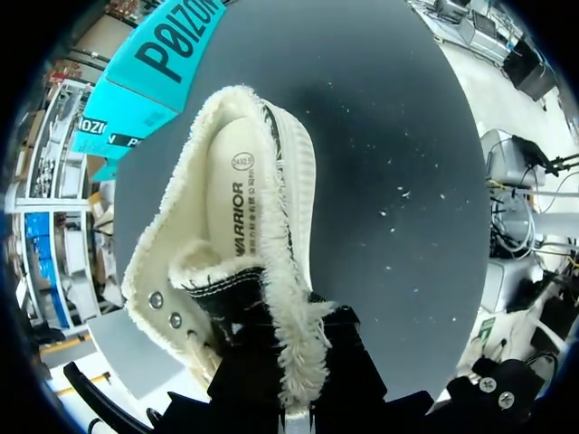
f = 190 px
The distance from the camera to the cream insole located at x=231, y=200 is four inches.
In camera coordinates, the spot at x=209, y=299 has a depth of three inches.
Weighing the spot at x=422, y=248 against the spot at x=302, y=61 for camera distance, the nearer is the spot at x=422, y=248.
